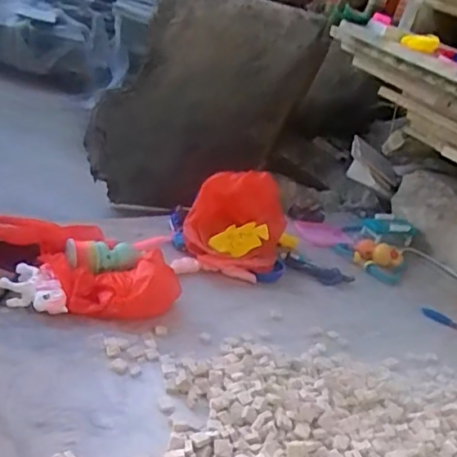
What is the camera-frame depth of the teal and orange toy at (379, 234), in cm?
117.0
